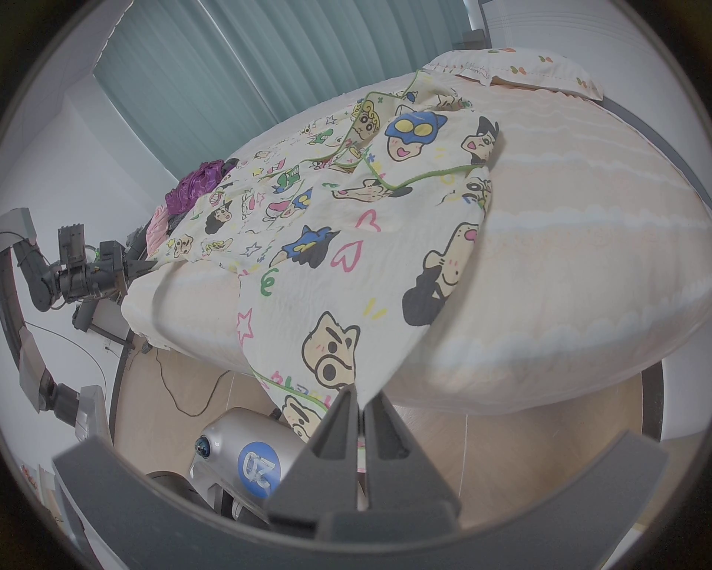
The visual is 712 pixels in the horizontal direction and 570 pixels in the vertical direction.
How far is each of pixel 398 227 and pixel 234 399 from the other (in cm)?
81.7

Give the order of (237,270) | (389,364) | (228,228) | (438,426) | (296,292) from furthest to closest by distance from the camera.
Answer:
(438,426), (228,228), (237,270), (296,292), (389,364)

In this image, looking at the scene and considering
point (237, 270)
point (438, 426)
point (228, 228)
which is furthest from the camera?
point (438, 426)

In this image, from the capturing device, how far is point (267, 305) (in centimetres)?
12.3

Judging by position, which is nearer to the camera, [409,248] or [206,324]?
[409,248]

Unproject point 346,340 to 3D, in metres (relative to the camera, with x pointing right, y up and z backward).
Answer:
(-0.005, -0.028, -0.095)

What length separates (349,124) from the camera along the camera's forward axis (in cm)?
27.1

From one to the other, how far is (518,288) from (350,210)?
0.118 m

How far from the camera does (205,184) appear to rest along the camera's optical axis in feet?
1.844

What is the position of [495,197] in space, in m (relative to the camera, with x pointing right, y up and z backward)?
(0.096, 0.060, -0.106)

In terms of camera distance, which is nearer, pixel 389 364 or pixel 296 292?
pixel 389 364

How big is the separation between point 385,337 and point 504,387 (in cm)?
7.7

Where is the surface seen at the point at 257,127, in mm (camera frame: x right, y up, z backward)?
(-874, 1405, -1286)

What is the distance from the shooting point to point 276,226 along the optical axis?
185 mm

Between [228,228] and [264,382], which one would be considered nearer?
[264,382]

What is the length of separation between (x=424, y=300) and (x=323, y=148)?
0.930ft

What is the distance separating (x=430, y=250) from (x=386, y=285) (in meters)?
0.029

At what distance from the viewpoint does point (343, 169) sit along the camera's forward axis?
0.174 m

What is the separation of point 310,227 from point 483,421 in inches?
20.01

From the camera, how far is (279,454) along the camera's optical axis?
229 mm

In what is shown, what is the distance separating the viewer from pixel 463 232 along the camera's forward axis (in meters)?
0.092

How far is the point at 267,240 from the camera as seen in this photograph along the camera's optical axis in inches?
6.92

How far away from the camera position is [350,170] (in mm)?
171
